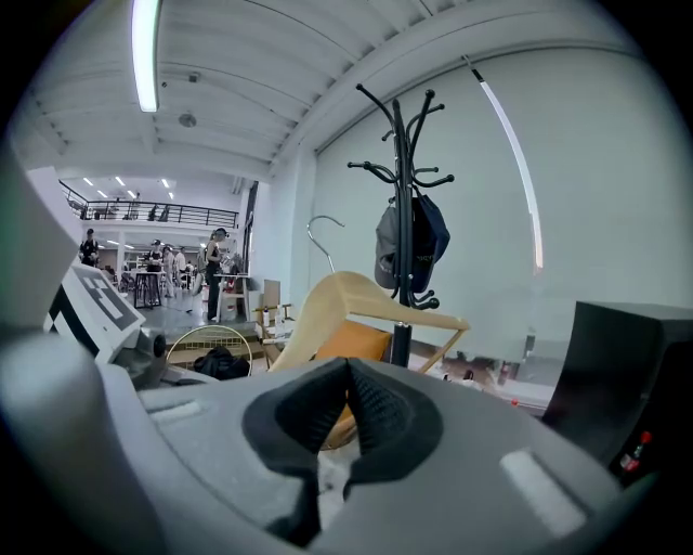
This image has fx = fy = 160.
Q: Next, the distance between the spot at x=303, y=359 and the coat stand at x=403, y=162. [mm] Number only.
A: 518
Q: Could you estimate how far the spot at x=344, y=304 is from the camera? [mm] Number only.
A: 159
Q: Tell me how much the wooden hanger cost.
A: I can't tell from the photo how much the wooden hanger cost.
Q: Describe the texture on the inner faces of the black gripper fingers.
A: The inner faces have a fine, bumpy grid-like texture.
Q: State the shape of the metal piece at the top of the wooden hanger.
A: A curved hook
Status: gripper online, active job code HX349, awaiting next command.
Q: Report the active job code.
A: The active job code is HX349.
